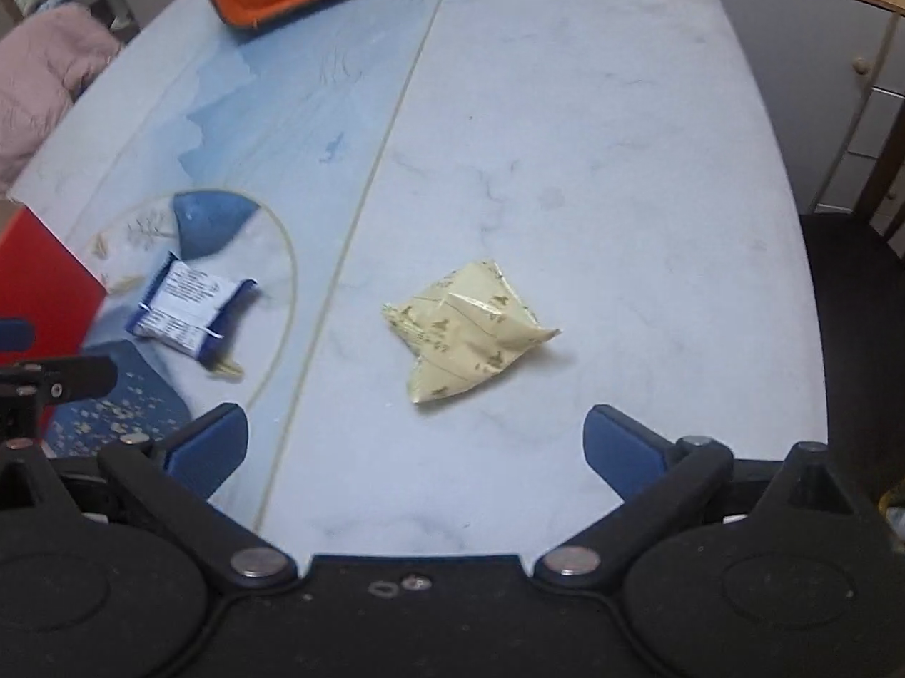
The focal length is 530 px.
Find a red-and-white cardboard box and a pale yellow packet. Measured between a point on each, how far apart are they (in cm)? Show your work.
Red-and-white cardboard box: at (30, 277), depth ≈ 29.2 cm
Pale yellow packet: at (466, 329), depth ≈ 26.8 cm
Offset in the image plane ≈ 29.0 cm
Depth offset = 29.2 - 26.8 = 2.4 cm
Distance = sqrt(offset in the image plane^2 + depth offset^2) = sqrt(29.0^2 + 2.4^2) = 29.1 cm
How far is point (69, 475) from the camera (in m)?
0.073
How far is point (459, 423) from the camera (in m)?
0.271
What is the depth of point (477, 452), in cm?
26.1
